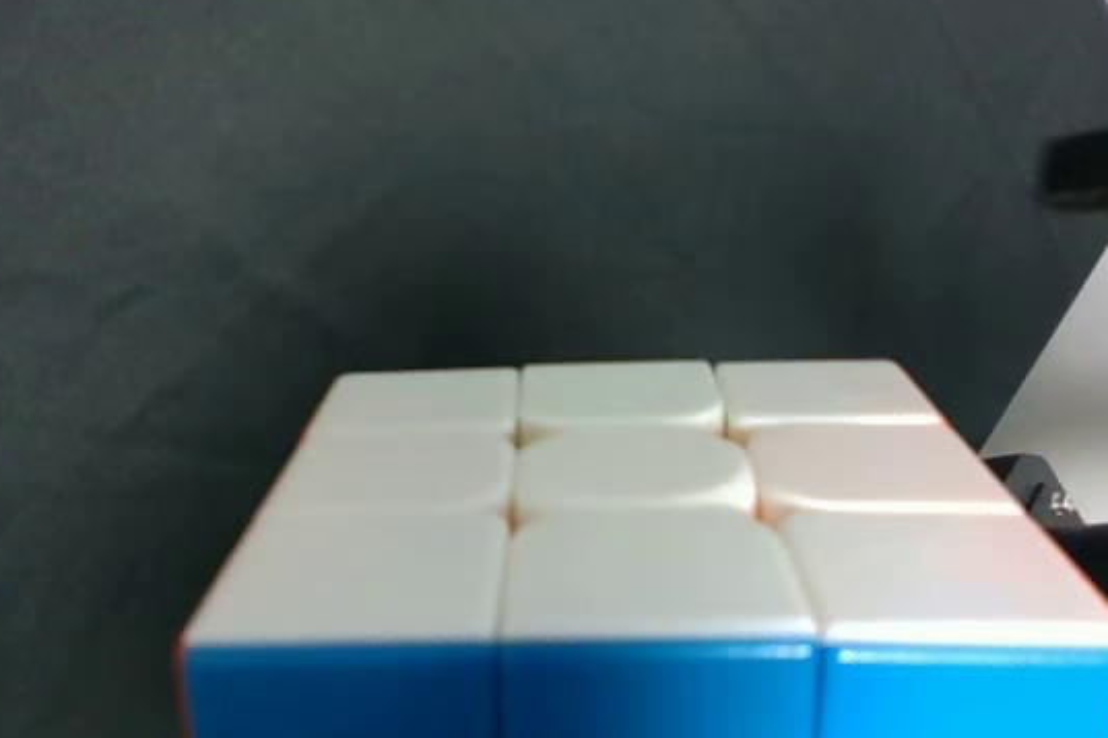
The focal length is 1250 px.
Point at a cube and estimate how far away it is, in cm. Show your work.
Location: (657, 650)
Endpoints: (502, 703), (813, 703)
Apparent size = 813 - 502 = 311 px
Actual size ≈ 1.9 cm
Depth = focal length × actual size / apparent size = 1250 × 1.9 / 311 = 7.6 cm
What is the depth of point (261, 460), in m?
0.334
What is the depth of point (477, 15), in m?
0.390
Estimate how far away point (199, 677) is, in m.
0.076
